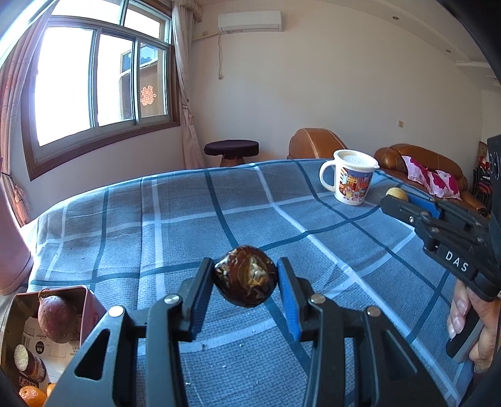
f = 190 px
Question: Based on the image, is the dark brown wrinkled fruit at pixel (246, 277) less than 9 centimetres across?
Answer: yes

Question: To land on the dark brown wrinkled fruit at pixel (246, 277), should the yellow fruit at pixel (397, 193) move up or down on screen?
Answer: down

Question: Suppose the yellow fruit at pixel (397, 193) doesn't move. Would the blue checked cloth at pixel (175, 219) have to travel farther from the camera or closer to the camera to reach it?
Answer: closer

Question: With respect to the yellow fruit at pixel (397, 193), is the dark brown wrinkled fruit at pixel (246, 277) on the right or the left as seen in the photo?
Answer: left

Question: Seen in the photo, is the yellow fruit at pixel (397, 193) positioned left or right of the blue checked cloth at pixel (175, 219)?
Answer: right

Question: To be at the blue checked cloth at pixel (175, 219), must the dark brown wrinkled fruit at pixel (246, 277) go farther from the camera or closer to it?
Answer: farther

